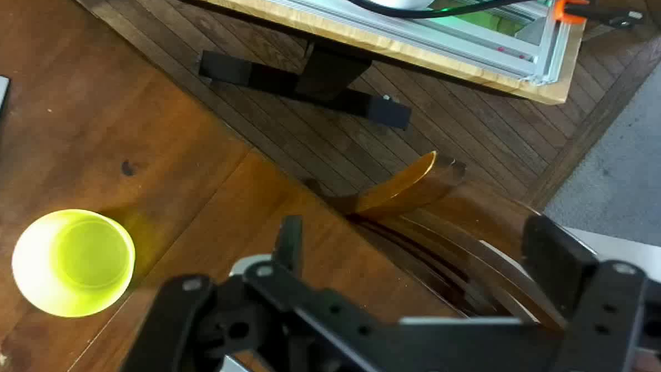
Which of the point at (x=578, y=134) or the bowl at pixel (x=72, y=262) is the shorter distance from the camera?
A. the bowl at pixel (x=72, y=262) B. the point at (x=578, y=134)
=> A. the bowl at pixel (x=72, y=262)
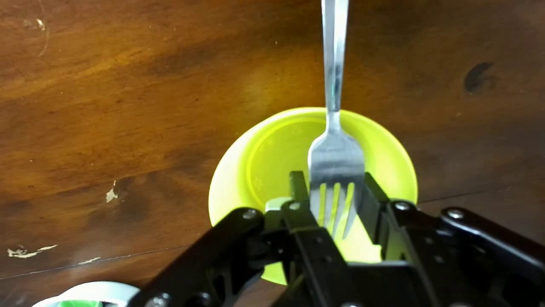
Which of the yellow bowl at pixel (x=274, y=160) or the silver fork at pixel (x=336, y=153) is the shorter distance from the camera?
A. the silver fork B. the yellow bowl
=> A. the silver fork
